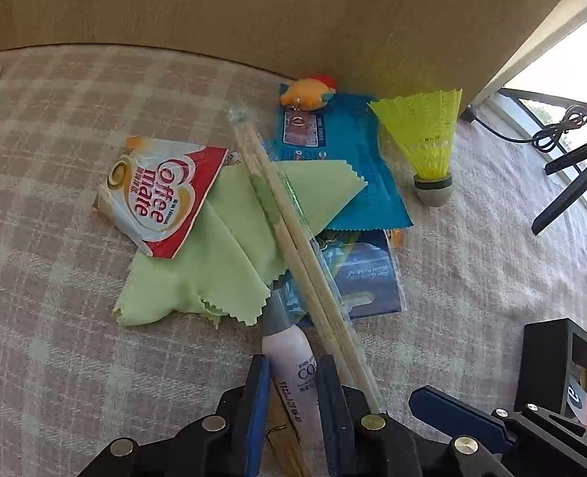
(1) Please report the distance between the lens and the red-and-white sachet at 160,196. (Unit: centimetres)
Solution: 13.6cm
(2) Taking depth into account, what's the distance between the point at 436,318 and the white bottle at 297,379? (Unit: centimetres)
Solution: 10.6cm
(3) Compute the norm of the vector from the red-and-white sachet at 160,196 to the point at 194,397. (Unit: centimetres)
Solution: 9.5cm
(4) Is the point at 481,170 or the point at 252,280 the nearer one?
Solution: The point at 252,280
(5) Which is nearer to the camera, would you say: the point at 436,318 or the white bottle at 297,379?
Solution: The white bottle at 297,379
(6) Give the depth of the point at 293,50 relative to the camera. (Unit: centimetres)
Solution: 18.0cm
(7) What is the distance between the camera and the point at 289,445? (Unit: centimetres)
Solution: 11.0cm
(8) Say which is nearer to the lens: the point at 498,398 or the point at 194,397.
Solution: The point at 194,397
